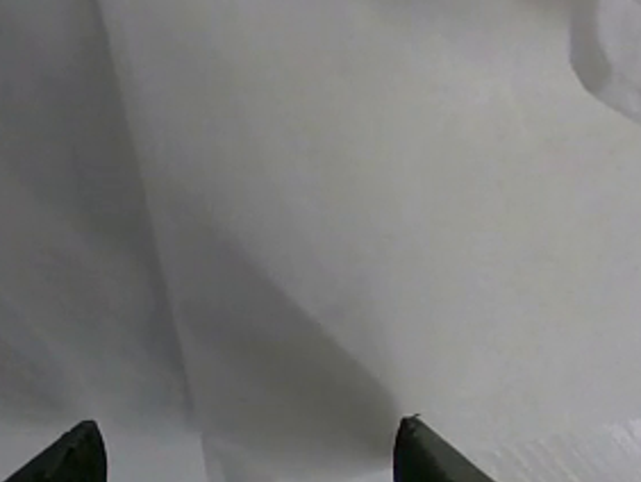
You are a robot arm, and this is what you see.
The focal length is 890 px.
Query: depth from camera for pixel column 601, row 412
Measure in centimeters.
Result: 16.6 centimeters
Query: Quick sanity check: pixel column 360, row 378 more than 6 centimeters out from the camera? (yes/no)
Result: yes
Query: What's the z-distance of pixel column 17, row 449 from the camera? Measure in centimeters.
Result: 14.8 centimeters
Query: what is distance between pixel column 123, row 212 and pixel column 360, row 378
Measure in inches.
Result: 2.0 inches
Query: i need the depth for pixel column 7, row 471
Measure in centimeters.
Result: 15.0 centimeters
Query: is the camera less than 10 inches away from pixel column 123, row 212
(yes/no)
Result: yes
